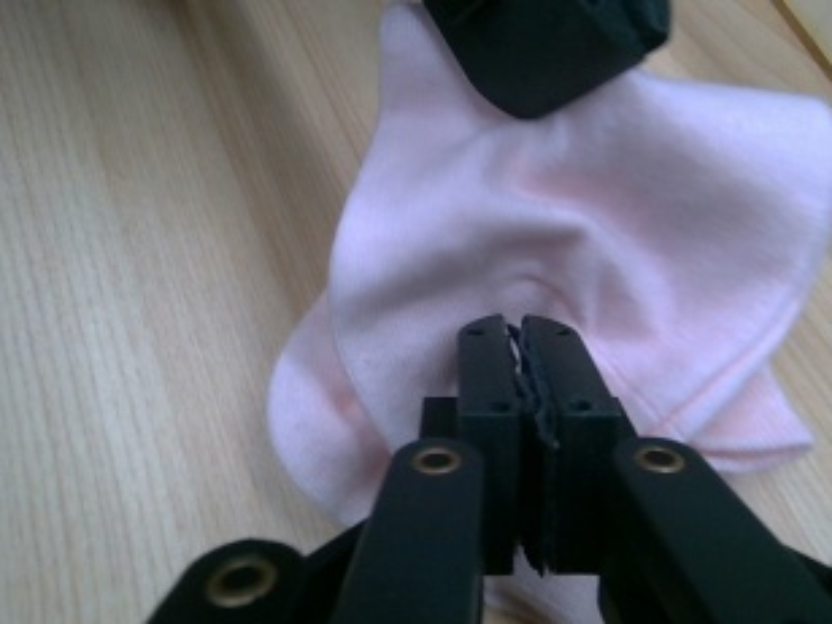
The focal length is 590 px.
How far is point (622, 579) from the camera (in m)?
0.063
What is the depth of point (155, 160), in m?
0.133
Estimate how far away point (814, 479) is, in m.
0.121
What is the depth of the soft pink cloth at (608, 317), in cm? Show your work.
Physical size ≈ 7.1 cm
Endpoints: (334, 252), (767, 356)
Size in the image = √((767 - 334)² + (356 - 252)²) = 445 px
Depth = focal length × physical size / size in the image = 590 × 7.1 / 445 = 9.4 cm
